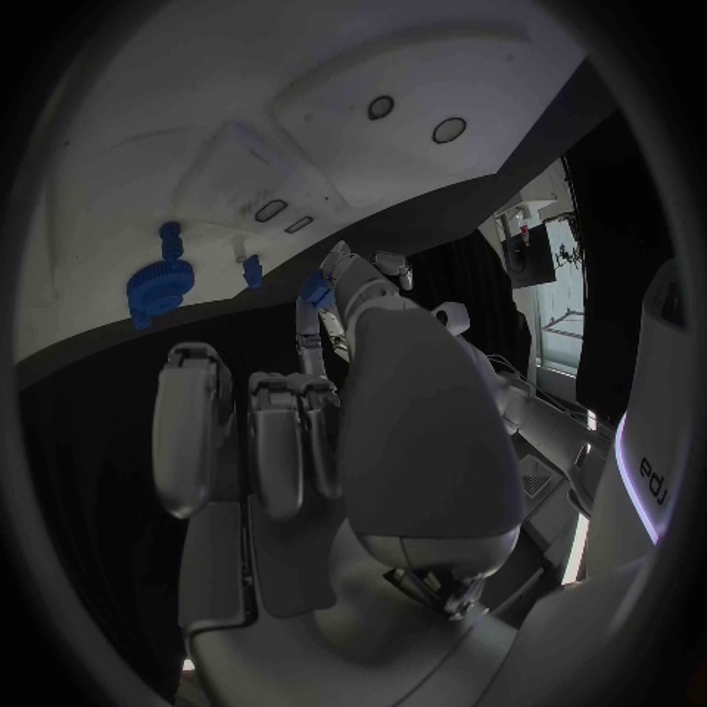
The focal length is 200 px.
The distance from the camera to the spot at pixel column 435, row 148 is 9.9 cm.
The little blue peg at column 252, row 271 lies at roughly 18.9 cm from the camera.
The vector from the spot at pixel column 435, row 148 to the little blue peg at column 252, row 271 has a length of 18.9 cm.
Looking through the camera, the spot at pixel column 221, row 173 is about 6.9 cm away.
The camera sees the spot at pixel column 448, row 205 at a depth of 23.0 cm.
The spot at pixel column 342, row 226 lies at roughly 20.8 cm from the camera.
Looking through the camera, the spot at pixel column 308, row 206 is about 13.6 cm away.
